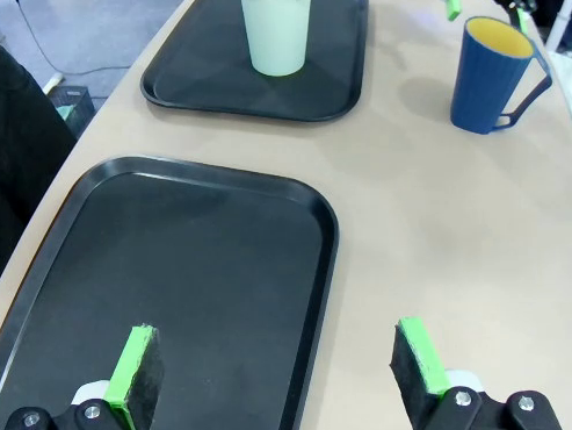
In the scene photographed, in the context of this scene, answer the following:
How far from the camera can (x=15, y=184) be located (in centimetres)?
50.3

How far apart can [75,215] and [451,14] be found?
45.8cm

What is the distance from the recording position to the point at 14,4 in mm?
2621

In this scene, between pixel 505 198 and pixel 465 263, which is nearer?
pixel 465 263

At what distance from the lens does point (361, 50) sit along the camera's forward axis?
50.9cm

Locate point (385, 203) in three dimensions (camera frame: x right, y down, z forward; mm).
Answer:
(95, -10, 391)

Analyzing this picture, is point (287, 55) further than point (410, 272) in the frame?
Yes

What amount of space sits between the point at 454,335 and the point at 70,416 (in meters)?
0.302

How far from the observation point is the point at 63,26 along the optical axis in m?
2.329

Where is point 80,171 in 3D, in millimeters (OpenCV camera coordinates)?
(-224, -48, 420)

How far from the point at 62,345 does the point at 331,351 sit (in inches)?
8.87

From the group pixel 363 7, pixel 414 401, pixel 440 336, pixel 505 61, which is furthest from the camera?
pixel 363 7

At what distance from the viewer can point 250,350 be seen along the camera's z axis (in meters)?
0.313

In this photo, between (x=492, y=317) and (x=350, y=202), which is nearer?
(x=492, y=317)

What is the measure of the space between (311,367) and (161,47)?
0.448m

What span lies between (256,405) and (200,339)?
2.71 inches

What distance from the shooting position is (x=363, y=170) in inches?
16.29

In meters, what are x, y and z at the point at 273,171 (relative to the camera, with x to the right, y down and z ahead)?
(-0.013, -0.043, 0.414)

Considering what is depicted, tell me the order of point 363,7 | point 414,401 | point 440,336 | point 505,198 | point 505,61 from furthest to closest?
point 363,7 → point 505,198 → point 505,61 → point 440,336 → point 414,401

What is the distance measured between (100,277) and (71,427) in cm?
27.9

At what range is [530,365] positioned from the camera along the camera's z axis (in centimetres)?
29.9

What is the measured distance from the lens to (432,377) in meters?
0.104

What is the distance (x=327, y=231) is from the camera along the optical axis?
0.365 m
